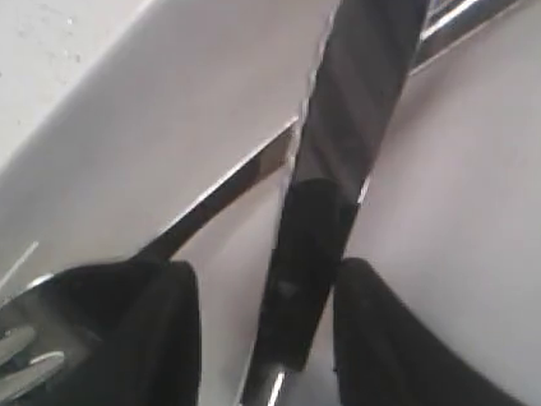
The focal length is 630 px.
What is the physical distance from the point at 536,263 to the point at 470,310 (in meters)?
0.02

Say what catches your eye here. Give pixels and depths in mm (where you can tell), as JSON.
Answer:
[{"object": "steel knife", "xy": [360, 69]}, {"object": "steel fork", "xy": [17, 349]}, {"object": "large white plate", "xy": [513, 222], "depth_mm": 128}]

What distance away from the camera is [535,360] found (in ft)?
0.42

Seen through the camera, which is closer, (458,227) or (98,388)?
(98,388)

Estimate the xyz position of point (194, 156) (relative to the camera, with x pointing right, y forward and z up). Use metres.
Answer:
(-0.018, 0.144, 0.011)

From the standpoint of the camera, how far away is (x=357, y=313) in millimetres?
97

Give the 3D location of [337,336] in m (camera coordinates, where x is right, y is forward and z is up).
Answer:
(0.011, 0.106, -0.022)

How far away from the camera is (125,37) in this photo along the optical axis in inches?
5.45

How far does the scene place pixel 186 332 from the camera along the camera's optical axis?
0.354 feet

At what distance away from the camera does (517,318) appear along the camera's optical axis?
129 millimetres

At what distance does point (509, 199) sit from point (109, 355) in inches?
3.30

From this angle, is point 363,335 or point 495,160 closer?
point 363,335

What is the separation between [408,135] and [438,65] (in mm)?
16

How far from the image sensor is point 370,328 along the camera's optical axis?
3.56 inches

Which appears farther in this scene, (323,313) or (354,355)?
(323,313)

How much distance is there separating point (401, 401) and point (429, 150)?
2.58 inches

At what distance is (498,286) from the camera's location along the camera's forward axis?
12.9 centimetres

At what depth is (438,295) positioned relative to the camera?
0.13 meters
